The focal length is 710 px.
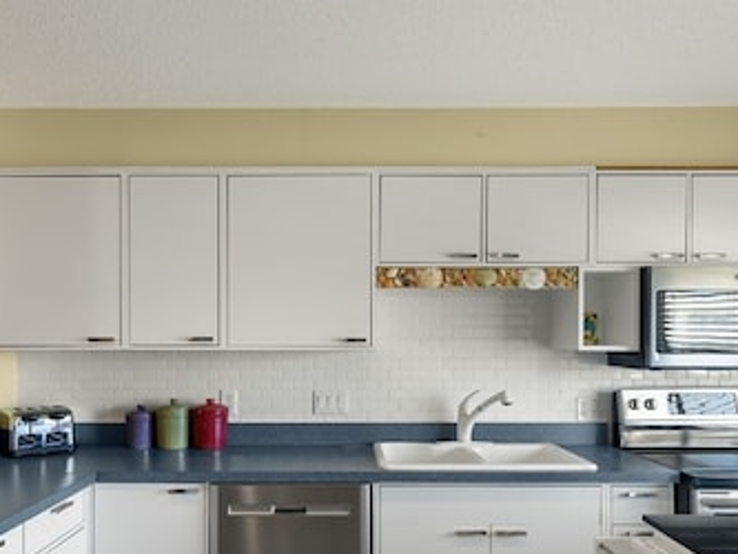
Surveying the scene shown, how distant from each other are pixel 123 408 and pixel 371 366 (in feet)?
3.92

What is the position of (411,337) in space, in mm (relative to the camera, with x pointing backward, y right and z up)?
(-3395, 199, -298)

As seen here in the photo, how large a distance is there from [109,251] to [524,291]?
6.25 ft

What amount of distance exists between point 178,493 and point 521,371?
5.50 feet

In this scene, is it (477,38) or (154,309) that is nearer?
(477,38)

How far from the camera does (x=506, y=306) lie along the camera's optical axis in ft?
11.2

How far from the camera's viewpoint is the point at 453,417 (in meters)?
3.35

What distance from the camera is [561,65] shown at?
284 cm

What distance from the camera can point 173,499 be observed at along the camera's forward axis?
2.68 m

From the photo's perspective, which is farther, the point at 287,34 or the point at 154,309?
the point at 154,309

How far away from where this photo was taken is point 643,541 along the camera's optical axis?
188 centimetres

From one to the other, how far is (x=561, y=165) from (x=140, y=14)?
6.07 feet

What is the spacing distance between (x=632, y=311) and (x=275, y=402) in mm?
1661

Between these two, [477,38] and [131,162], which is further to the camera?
[131,162]

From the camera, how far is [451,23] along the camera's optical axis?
2471mm

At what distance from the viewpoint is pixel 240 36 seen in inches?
101

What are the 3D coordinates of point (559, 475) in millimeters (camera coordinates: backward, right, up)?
(-2719, 737, -771)

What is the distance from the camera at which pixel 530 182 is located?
10.3 feet

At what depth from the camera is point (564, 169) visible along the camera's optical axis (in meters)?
3.16

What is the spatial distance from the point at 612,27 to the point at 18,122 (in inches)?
99.2

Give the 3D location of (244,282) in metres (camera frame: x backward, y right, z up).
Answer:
(-3.08, -0.54, -0.03)
